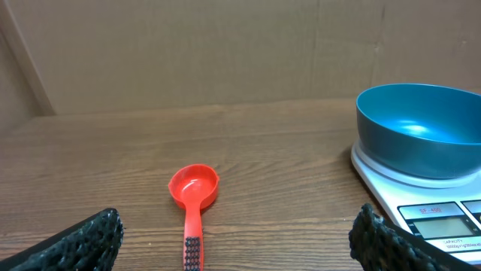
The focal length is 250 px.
### Tell me the actual length of the display at (449, 226). Round it.
5 cm.

### What distance separates the teal-blue bowl at (419, 119) from the display at (449, 226)? Round it.
18 cm.

### Based on this photo, what's the distance between the scoop at (194, 181) and the scale at (431, 206)? Round it.
29 cm.

### the display at (449, 226), width
Round it.
2 cm.

